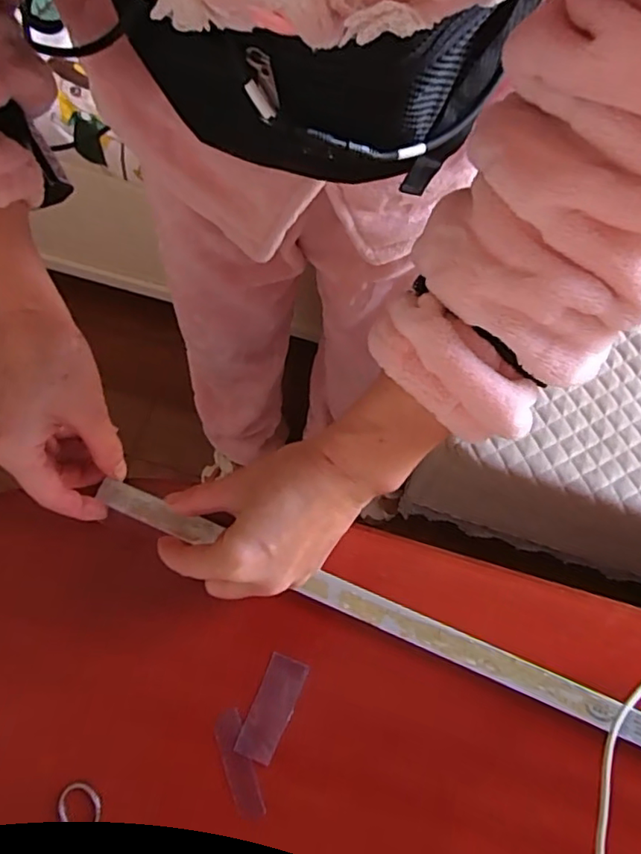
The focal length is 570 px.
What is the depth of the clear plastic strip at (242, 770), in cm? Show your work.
Edges: (223, 712), (253, 819)
Real size ≈ 6.3 cm
Size in the image = sqrt((253 - 223)^2 + (819 - 712)^2) = 111 px
Depth = focal length * real size / size in the image = 570 * 6.3 / 111 = 32.4 cm
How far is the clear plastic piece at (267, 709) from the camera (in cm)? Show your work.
Edges: (293, 659), (249, 760)
Real size ≈ 6.5 cm
Size in the image = sqrt((293 - 249)^2 + (760 - 659)^2) = 110 px
Depth = focal length * real size / size in the image = 570 * 6.5 / 110 = 33.7 cm
